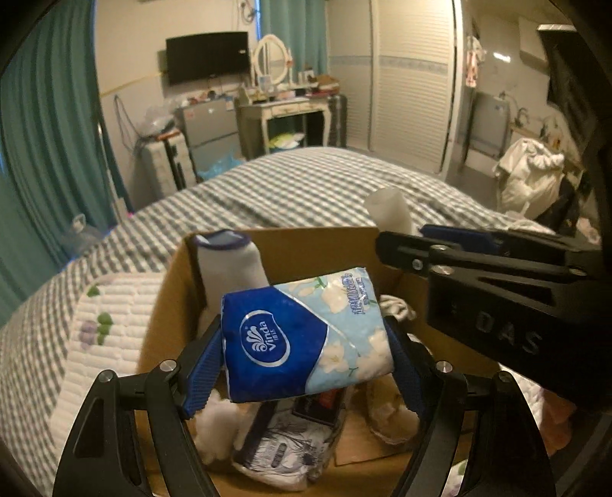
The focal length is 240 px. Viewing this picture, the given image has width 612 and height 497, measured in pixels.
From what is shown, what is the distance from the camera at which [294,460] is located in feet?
0.276

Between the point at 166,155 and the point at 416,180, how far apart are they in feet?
4.701

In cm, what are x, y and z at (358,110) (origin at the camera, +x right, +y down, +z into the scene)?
(57.8, -152.8, 206.7)

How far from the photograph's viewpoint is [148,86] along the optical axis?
1104mm

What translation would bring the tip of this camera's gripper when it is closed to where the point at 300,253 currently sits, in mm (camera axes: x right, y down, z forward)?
(-2, -38, 63)

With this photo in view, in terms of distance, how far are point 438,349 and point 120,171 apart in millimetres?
2025

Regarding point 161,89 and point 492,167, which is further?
point 492,167

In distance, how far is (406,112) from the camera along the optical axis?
171.4 centimetres

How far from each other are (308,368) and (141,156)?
192.0 centimetres

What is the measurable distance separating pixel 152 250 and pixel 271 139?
1.843m

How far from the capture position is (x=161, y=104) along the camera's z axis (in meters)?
1.237

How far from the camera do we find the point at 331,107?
191.4 cm

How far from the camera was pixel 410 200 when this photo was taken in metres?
0.385

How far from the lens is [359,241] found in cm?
19.5

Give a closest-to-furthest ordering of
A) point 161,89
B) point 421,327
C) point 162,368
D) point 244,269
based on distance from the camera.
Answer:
point 162,368, point 244,269, point 421,327, point 161,89

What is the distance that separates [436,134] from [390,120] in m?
0.477

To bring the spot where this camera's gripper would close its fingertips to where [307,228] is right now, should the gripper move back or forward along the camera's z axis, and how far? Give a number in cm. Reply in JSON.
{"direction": "forward", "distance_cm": 5.1}

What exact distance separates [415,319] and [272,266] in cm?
14.4

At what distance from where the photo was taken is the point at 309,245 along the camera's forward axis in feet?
0.624

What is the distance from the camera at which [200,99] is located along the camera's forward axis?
50.88 inches

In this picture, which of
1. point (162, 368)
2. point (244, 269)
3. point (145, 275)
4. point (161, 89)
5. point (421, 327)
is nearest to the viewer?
point (162, 368)

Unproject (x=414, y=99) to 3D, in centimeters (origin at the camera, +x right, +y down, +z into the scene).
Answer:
(98.5, -139.4, 157.3)

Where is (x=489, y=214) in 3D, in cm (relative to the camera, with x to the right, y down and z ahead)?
(32.7, -7.6, 31.6)

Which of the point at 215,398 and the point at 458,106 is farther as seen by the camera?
the point at 458,106

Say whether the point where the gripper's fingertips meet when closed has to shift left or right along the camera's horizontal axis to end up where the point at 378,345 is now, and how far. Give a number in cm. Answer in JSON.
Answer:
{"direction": "right", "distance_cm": 3.0}

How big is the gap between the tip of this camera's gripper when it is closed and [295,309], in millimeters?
37

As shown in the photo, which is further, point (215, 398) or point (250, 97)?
point (250, 97)
